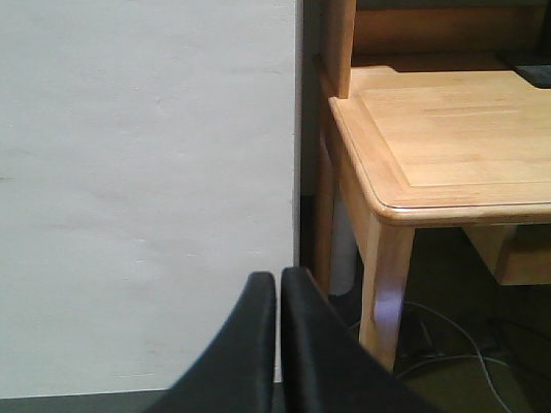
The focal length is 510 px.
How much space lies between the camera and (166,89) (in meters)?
0.724

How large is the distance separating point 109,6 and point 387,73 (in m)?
0.444

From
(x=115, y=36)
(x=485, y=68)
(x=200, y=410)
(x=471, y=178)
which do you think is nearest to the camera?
(x=200, y=410)

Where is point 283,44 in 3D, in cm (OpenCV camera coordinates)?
(1.1, -22.3, 69.7)

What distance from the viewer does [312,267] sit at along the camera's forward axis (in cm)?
118.9

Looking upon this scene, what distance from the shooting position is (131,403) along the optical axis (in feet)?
3.579

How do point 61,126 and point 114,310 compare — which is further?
point 114,310

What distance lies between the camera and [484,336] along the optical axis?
135.2 cm

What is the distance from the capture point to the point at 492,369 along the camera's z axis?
4.157 feet

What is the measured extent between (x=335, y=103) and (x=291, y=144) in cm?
9.1

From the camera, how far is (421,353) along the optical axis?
4.284ft

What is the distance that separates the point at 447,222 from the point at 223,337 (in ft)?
1.503

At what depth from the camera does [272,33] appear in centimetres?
68.9

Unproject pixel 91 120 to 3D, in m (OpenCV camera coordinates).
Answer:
(-0.268, -0.126, 0.743)

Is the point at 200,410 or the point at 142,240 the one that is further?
the point at 142,240

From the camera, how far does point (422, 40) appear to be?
928 millimetres

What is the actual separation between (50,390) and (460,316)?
3.344 ft

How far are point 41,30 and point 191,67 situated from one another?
0.198m

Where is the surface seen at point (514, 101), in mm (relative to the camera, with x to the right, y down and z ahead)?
(342, -150, 730)

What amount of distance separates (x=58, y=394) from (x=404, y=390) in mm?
1152

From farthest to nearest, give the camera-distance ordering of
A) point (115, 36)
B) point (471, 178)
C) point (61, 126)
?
point (61, 126), point (115, 36), point (471, 178)

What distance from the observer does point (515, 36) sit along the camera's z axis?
0.931 metres

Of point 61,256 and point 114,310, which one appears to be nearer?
point 61,256
